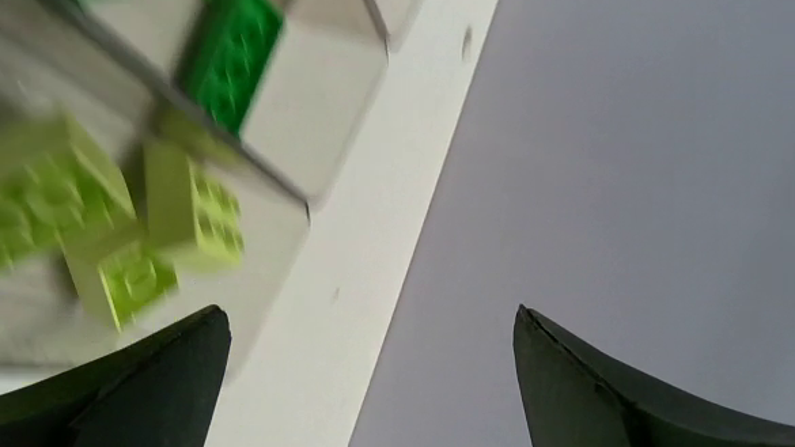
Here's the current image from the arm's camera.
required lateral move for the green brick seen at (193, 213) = left
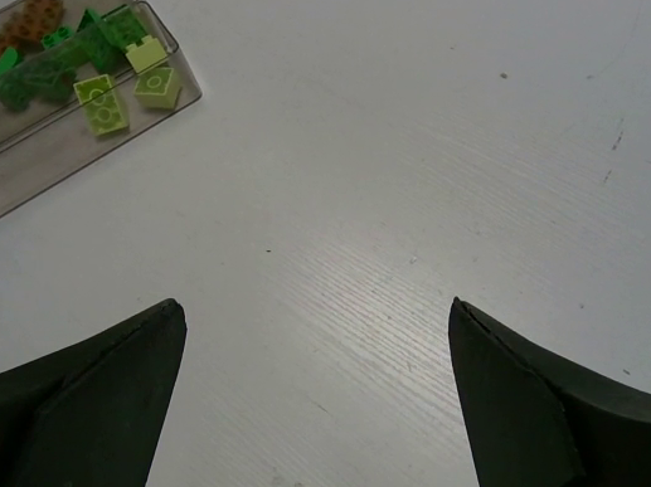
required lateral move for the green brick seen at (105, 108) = left
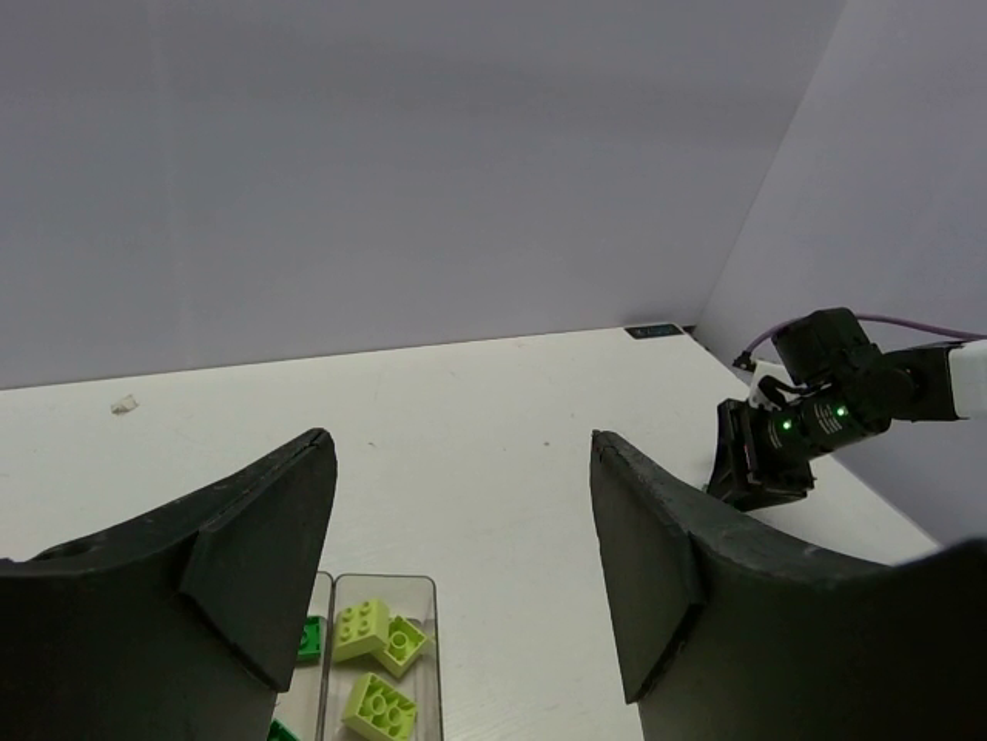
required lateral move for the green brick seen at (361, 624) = left
